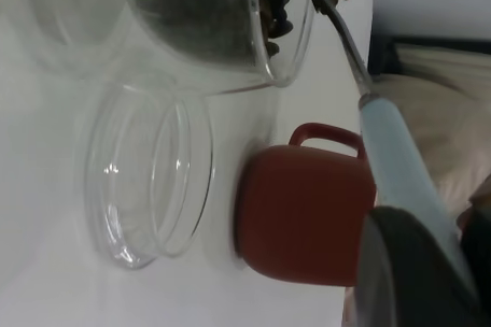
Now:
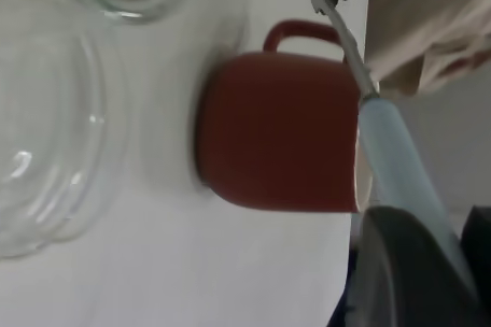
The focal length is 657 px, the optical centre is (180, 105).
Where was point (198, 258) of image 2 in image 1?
[227, 323]
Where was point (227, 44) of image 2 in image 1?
[261, 138]
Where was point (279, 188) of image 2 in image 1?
[305, 260]
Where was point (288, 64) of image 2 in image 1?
[310, 155]
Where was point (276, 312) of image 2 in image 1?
out of view
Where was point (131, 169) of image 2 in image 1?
[192, 227]
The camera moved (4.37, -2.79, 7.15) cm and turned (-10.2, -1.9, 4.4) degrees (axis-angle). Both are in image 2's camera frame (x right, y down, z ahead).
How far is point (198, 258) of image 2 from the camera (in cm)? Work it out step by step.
In image 1: (227, 323)
Lens distortion: small
With the camera's turn undone = (227, 323) rotated by (10.2, 1.9, -4.4) degrees = (258, 195)
Disparity in y = 195 - 258 = -63 px
Pixels from centre = 195 - 105 = 90 px
Depth = (focal length * move down - pixels from centre * move ahead) / disparity = (657 * (-2.79) - 90 * 7.15) / (-63) = (-1833.03 - 643.5) / (-63) = -2476.53 / (-63) = 39.3 cm
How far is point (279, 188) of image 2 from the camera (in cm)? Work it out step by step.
In image 1: (305, 260)
Lens distortion: small
With the camera's turn undone = (305, 260) rotated by (10.2, 1.9, -4.4) degrees = (331, 130)
Disparity in y = 130 - 188 = -58 px
Pixels from centre = 130 - 105 = 25 px
Depth = (focal length * move down - pixels from centre * move ahead) / disparity = (657 * (-2.79) - 25 * 7.15) / (-58) = (-1833.03 - 178.75) / (-58) = -2011.78 / (-58) = 34.7 cm
